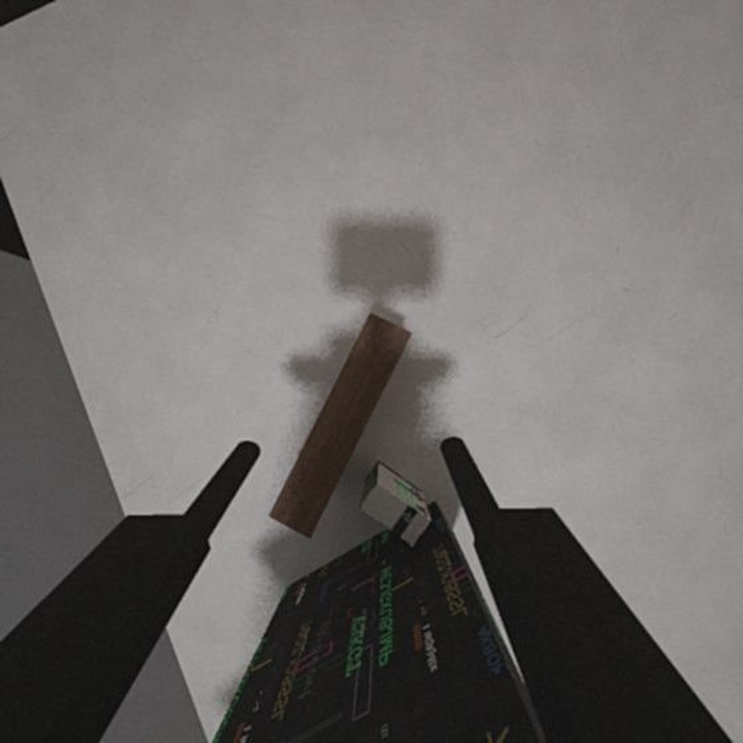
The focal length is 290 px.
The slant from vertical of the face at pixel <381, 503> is 90 degrees.
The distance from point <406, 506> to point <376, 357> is 0.104m.
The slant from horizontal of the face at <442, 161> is 0 degrees.
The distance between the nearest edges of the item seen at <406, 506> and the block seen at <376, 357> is 0.021m.
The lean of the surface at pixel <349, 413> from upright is 90 degrees.
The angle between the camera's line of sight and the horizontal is 87 degrees.
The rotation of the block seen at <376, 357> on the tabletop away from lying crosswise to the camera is 64 degrees.
